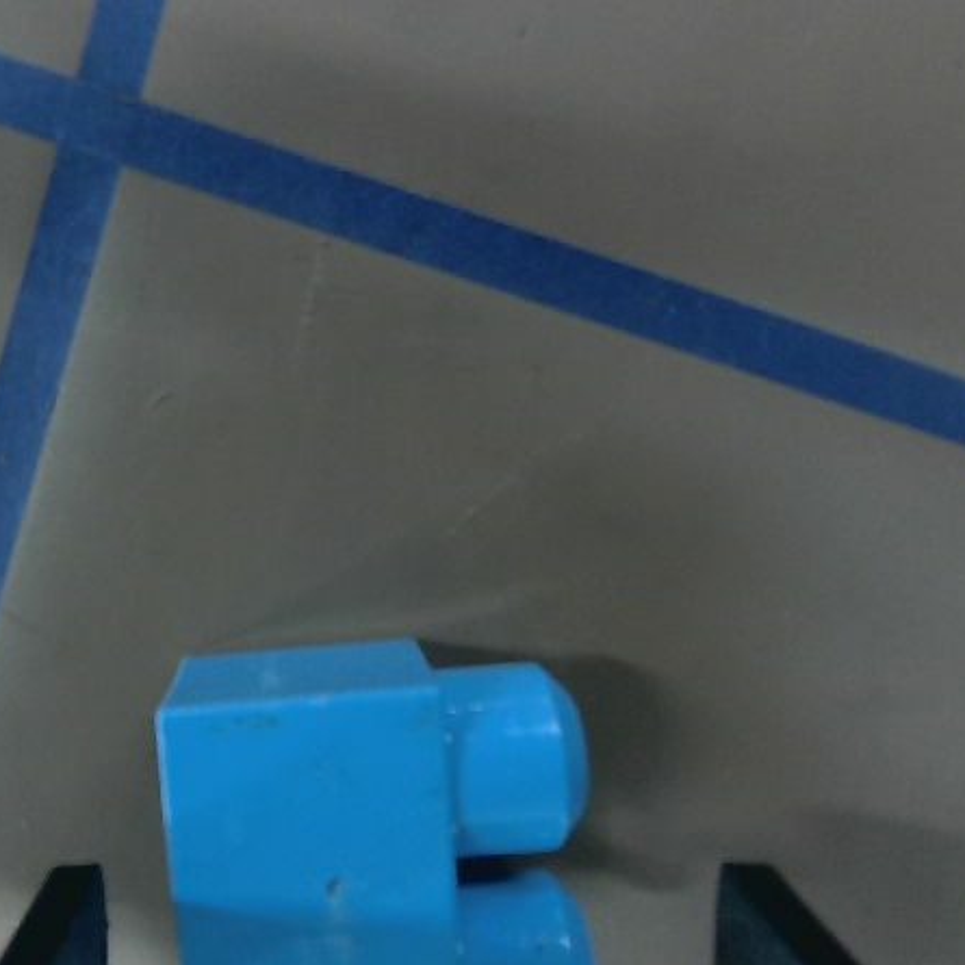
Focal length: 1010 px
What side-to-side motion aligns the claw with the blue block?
left by 13 millimeters
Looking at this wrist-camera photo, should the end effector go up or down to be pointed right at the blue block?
up
